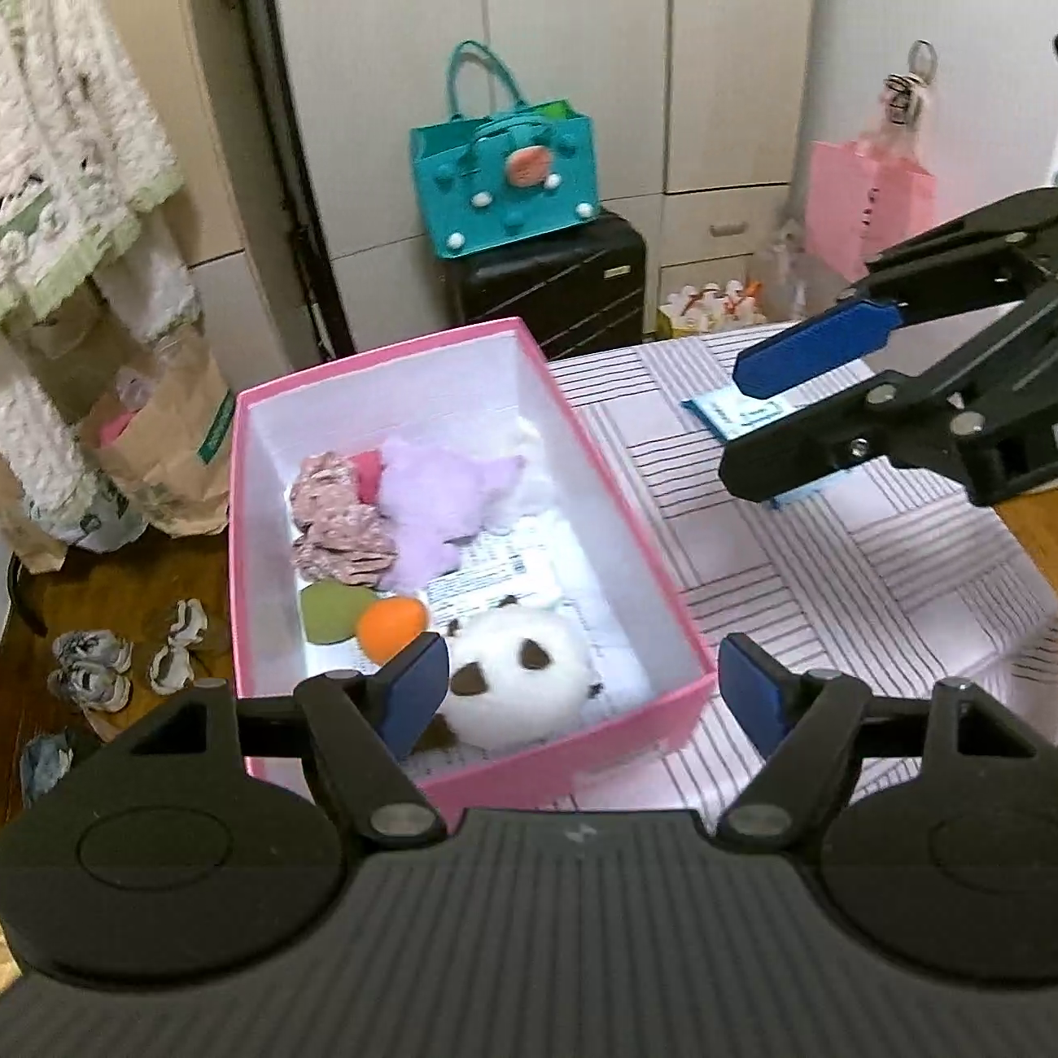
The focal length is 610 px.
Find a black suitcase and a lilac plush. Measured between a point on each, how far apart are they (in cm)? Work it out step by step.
Black suitcase: pixel (572, 284), depth ~ 98.8 cm
Lilac plush: pixel (437, 494), depth ~ 37.6 cm
Difference across the image ~ 37.3 cm
Depth difference = 98.8 - 37.6 = 61.2 cm
Straight-line distance = sqrt(difference across the image**2 + depth difference**2) = sqrt(37.3**2 + 61.2**2) = 71.7 cm
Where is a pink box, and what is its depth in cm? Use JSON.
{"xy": [459, 387], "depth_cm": 42.3}
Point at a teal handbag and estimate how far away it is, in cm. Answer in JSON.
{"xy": [513, 174], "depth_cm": 83.1}
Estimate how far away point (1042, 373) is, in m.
0.088
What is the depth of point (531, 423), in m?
0.422
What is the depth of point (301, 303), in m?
1.273
